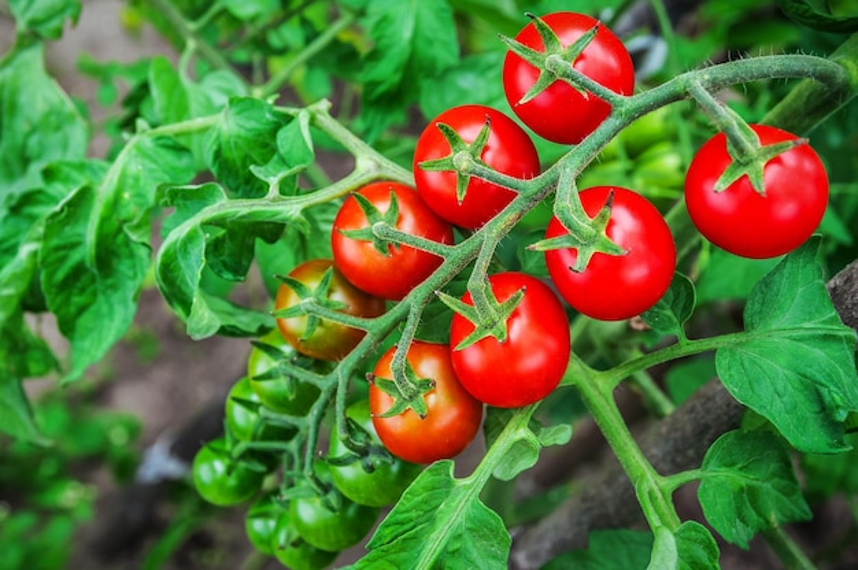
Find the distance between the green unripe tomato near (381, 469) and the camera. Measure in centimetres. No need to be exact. I'd say 29 centimetres.
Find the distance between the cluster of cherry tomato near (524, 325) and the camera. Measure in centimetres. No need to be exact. I'd say 26 centimetres.
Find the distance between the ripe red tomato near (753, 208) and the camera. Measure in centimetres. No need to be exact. I'd say 25 centimetres.
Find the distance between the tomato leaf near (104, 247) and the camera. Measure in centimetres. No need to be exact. I'd say 34 centimetres.
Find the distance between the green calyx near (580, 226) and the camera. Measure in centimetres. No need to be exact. I'd say 24 centimetres.
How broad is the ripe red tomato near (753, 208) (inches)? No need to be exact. 1 inch, roughly.
